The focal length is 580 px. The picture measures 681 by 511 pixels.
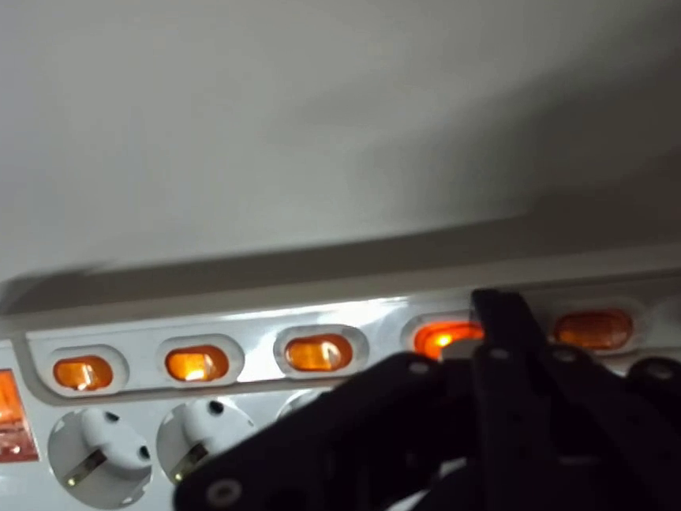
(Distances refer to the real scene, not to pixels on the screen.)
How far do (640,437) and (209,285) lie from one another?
16.8 centimetres

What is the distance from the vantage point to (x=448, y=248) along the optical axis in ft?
0.66

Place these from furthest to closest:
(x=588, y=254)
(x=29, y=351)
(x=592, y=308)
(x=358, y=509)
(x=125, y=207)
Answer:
1. (x=125, y=207)
2. (x=29, y=351)
3. (x=588, y=254)
4. (x=592, y=308)
5. (x=358, y=509)

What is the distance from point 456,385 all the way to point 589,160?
0.10 meters

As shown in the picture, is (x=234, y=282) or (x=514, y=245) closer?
(x=514, y=245)

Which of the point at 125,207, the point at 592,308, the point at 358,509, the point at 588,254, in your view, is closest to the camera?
the point at 358,509

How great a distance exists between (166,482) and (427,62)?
16.6 cm

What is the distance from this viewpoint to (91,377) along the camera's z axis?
0.655 feet

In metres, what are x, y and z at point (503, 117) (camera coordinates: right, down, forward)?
(0.054, -0.046, 0.187)

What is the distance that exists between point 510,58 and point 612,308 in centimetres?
8.6

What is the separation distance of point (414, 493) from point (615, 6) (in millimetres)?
154

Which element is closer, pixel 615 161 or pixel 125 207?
pixel 615 161

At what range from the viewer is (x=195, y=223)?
220mm

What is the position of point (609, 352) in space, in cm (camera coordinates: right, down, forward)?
(7.7, 2.8, 15.9)

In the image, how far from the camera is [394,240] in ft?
0.67

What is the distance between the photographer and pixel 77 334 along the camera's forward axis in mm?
198

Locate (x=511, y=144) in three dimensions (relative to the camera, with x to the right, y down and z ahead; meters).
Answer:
(0.057, -0.037, 0.188)

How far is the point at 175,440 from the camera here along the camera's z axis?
0.671 ft

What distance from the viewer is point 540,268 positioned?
0.567 ft

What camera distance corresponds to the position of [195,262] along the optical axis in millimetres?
224

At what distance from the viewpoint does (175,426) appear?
20.2 cm

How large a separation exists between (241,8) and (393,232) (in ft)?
0.30

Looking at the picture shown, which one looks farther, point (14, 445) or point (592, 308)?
point (14, 445)
